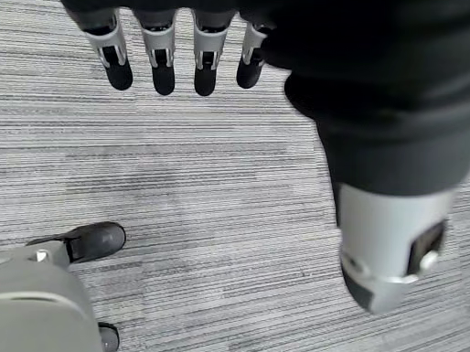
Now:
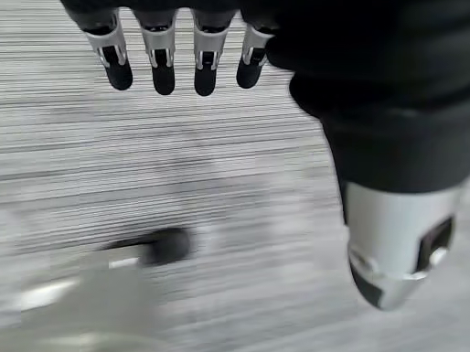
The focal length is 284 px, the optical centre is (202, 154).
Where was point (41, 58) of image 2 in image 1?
hidden
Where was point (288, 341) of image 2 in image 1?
[306, 289]
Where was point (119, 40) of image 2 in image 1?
on the gripper
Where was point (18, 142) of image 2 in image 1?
[76, 91]
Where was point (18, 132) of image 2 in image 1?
[76, 82]
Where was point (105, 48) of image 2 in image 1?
on the gripper
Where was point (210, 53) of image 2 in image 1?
on the gripper
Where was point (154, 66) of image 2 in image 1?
on the gripper
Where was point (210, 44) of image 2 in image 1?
on the gripper
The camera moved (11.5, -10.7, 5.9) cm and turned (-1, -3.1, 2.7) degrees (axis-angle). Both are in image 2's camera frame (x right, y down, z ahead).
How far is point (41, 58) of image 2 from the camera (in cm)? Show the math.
Same point in image 1: hidden, so can't triangulate
Depth by eye ≈ 58.8 cm
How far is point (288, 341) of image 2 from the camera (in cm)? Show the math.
Same point in image 1: (306, 289)
Lens distortion: small
Corrected for the turn = (306, 289) rotated by (1, 3.1, -2.7) degrees = (329, 280)
Parallax in y = 280 - 341 = -61 px
Pixels from centre = 280 - 154 = 126 px
Depth = (focal length · move down - pixels from centre · move ahead) / parallax = (284 · (-10.7) - 126 · 5.9) / (-61) = (-3038.8 - 743.4) / (-61) = -3782.2 / (-61) = 62.0 cm
